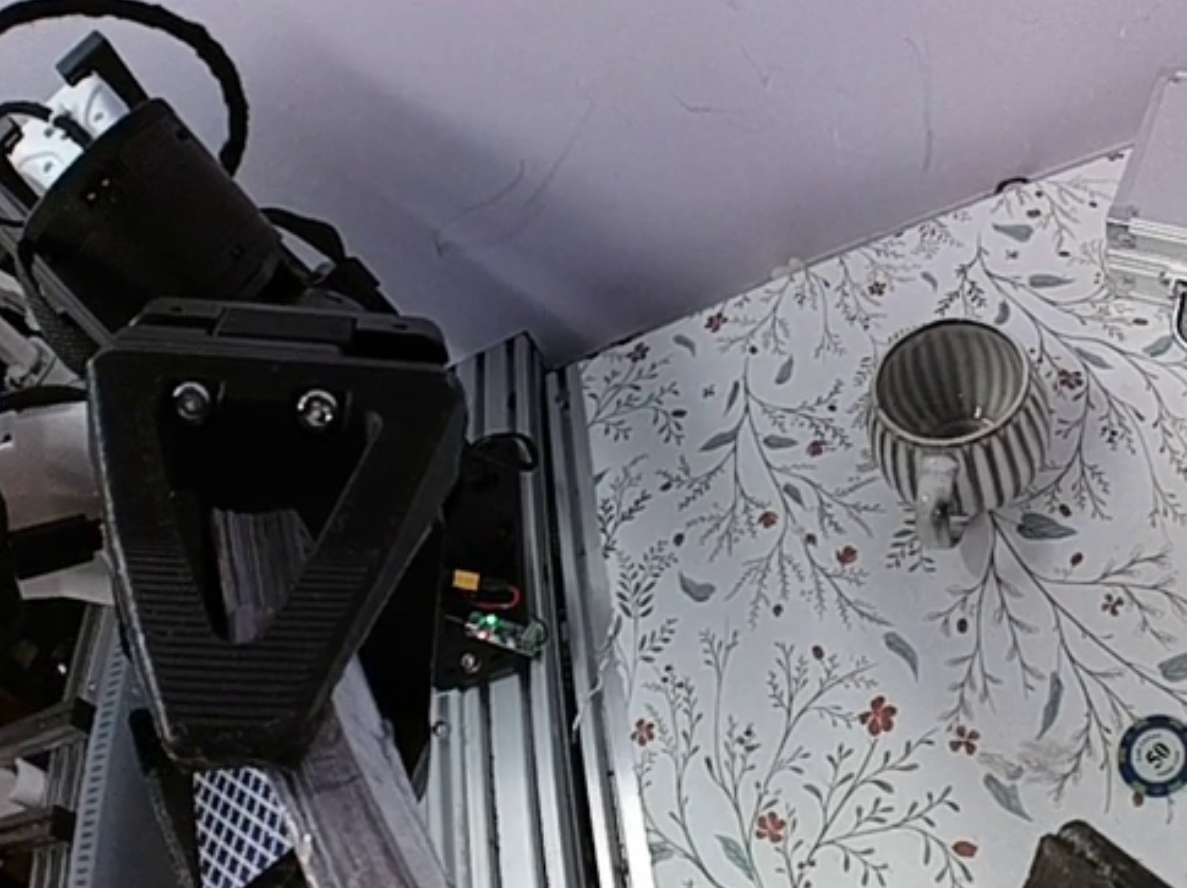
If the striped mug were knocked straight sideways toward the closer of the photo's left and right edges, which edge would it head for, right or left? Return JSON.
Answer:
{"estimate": "right"}
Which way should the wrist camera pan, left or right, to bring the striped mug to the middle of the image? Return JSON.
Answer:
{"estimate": "right"}
